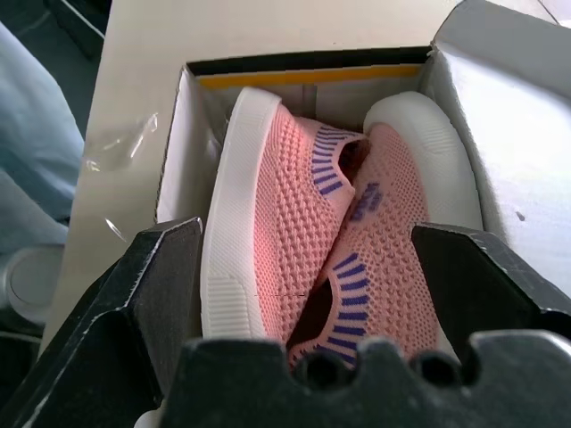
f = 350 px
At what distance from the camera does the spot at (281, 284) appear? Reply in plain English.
Judging by eye, the spot at (281, 284) is 14.1 cm from the camera.

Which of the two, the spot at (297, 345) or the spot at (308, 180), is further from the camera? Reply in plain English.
Comparing how far the spot at (297, 345) and the spot at (308, 180) are from the camera, the farther is the spot at (308, 180).

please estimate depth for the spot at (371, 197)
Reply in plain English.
Along the camera's viewing axis, the spot at (371, 197) is 16.5 cm out.

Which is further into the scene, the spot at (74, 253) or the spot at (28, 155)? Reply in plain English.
In terms of distance to the camera, between the spot at (74, 253) and the spot at (28, 155) the larger belongs to the spot at (28, 155).

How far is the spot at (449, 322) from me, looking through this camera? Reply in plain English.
The range from the camera to the spot at (449, 322) is 8.2 cm.

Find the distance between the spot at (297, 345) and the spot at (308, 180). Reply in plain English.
The distance of the spot at (297, 345) from the spot at (308, 180) is about 7.3 cm.

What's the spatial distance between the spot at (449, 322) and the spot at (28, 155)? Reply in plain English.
distance from the spot at (449, 322) to the spot at (28, 155) is roughly 70.3 cm

